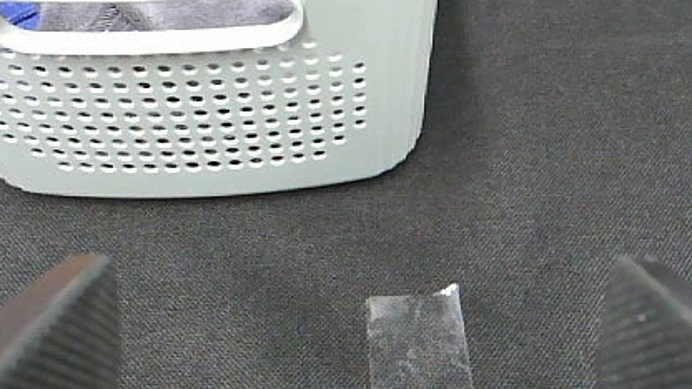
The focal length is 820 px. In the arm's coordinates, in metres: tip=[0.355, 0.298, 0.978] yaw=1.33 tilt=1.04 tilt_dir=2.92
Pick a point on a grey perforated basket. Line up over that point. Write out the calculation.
Grey perforated basket: at (202, 105)
Where the gripper would land: below the picture
Offset right in the picture ≈ -0.074 m
Offset up in the picture ≈ 0.175 m
Picture right, in the arm's axes = (cos(yaw), sin(yaw)) = (cos(1.33), sin(1.33)) = (0.238, 0.971)
Picture up, in the arm's axes = (-sin(yaw), cos(yaw)) = (-0.971, 0.238)
Move = offset right * picture right + offset up * picture up = -0.074 * (0.238, 0.971) + 0.175 * (-0.971, 0.238) = (-0.188, -0.030) m
Target = tip + move = (0.355, 0.298) + (-0.188, -0.030) = (0.167, 0.268) m
Distance to move = sqrt((-0.188)^2 + (-0.030)^2) = 0.190 m
Lined up to begin with (within 0.02 m)? 0.190 >= 0.02, so no
